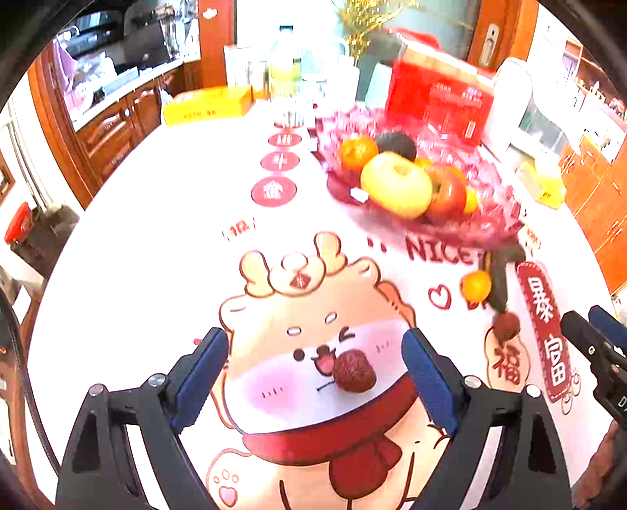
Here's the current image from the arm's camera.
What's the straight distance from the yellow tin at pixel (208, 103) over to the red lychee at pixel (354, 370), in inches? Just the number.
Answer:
19.8
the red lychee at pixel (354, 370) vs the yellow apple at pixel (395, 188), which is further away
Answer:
yellow apple
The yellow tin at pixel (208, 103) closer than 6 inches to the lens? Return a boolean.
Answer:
false
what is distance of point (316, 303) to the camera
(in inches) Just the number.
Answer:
7.9
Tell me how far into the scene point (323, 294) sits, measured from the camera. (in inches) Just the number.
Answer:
8.1
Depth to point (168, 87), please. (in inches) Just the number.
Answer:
45.3
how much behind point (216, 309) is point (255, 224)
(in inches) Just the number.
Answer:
2.1
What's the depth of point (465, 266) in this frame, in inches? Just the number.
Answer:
9.3
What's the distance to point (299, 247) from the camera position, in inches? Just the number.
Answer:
9.1
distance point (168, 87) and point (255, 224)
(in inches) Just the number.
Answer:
72.2
